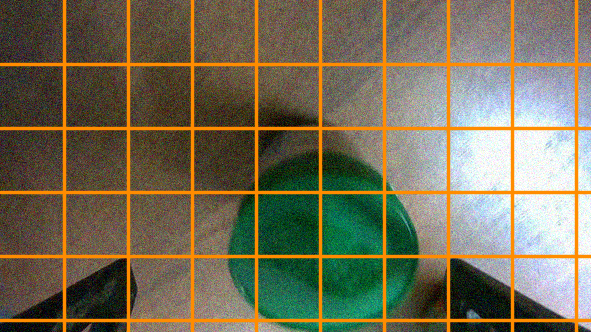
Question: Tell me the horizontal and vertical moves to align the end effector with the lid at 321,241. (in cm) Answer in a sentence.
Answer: The in-plane displacement between the gripper axis and the lid at 321,241 amounts to 1.0 centimetres to the right and 0.8 centimetres up.

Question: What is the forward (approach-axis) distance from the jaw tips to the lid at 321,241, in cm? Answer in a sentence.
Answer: For the fingertips to be even with the lid at 321,241, the arm must advance 0.6 centimetres.

